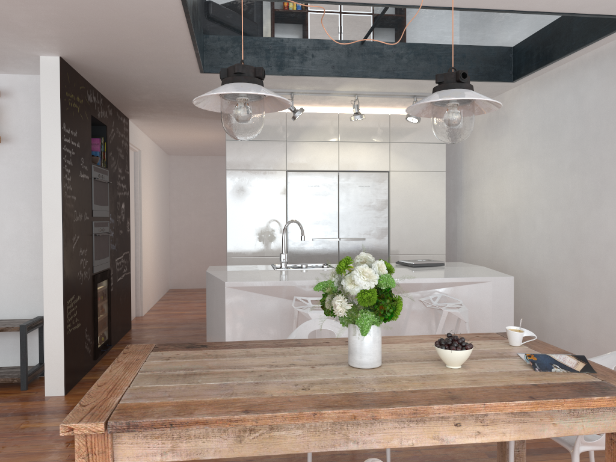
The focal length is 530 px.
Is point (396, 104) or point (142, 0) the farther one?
point (396, 104)

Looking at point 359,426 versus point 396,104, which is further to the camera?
point 396,104

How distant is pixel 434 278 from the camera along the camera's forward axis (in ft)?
12.8

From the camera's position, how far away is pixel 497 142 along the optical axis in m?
5.24

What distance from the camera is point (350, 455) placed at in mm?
2944

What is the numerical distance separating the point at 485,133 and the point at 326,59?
2.01 metres

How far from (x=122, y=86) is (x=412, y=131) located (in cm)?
301

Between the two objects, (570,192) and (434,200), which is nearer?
(570,192)

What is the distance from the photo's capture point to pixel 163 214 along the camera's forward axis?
366 inches

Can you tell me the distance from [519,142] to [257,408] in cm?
405

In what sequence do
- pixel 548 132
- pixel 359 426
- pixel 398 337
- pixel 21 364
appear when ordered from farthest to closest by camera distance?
pixel 548 132 → pixel 21 364 → pixel 398 337 → pixel 359 426

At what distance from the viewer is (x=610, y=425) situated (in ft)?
5.80

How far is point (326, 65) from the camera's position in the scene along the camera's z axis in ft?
14.6

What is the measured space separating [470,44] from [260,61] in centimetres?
182

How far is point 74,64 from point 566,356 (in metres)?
3.89

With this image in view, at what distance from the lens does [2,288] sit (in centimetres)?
441

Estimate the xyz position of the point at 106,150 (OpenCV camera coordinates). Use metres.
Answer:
(-2.00, -0.80, 5.29)

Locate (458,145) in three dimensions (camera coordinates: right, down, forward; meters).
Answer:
(1.74, -0.99, 6.18)

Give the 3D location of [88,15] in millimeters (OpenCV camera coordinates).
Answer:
(-1293, -1265, 3137)

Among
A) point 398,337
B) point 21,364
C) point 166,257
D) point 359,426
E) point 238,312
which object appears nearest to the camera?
point 359,426

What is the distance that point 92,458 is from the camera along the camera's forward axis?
1.54m

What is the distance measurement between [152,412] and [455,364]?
3.65 feet

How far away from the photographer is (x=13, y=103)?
14.4ft
